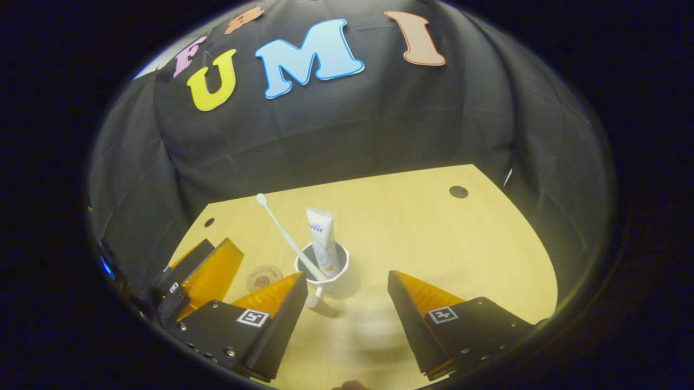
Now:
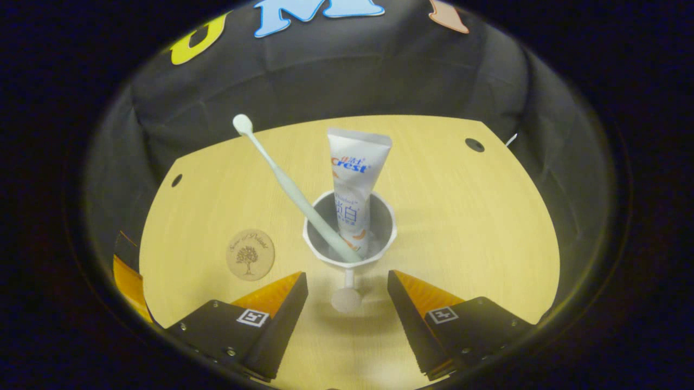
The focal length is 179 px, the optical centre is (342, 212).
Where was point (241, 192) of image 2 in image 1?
[261, 239]
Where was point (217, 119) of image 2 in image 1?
[243, 176]
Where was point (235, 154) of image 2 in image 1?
[258, 209]
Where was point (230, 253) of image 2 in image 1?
[250, 279]
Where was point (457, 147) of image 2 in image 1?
[441, 196]
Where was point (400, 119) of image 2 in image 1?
[392, 177]
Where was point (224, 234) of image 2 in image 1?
[246, 268]
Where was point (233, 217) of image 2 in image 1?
[254, 257]
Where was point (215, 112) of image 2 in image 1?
[242, 169]
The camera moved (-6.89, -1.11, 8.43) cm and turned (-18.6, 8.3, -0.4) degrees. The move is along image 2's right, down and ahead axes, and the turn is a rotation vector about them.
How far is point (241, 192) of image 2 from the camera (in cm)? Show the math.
Same point in image 1: (261, 239)
Lens distortion: too large to triangulate
Depth ≈ 29.1 cm
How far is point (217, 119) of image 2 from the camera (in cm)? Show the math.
Same point in image 1: (243, 176)
Lens distortion: too large to triangulate
Depth ≈ 43.9 cm
